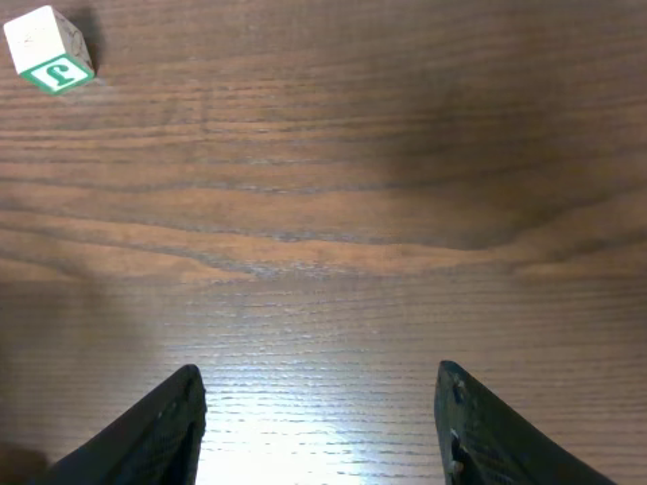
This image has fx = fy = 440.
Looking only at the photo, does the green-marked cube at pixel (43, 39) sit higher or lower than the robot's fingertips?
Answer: higher
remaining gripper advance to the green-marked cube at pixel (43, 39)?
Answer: 184 millimeters
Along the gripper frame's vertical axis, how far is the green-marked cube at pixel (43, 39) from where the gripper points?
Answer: 73 millimeters up
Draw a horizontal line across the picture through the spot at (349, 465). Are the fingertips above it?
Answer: yes
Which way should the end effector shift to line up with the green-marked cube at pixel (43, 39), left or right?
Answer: left
